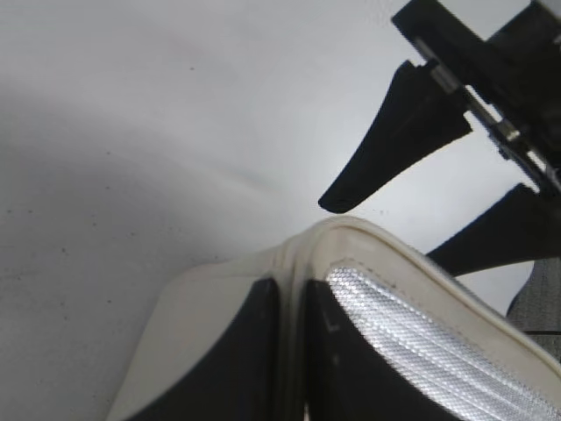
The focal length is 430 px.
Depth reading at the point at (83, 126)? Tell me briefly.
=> 23.8 cm, roughly.
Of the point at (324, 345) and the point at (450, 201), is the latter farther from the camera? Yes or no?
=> yes
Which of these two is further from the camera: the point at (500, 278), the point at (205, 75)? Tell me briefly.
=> The more distant is the point at (500, 278).
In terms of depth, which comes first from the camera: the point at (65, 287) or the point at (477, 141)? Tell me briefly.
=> That would be the point at (65, 287).
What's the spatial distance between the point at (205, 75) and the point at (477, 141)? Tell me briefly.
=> The distance is about 23.4 cm.
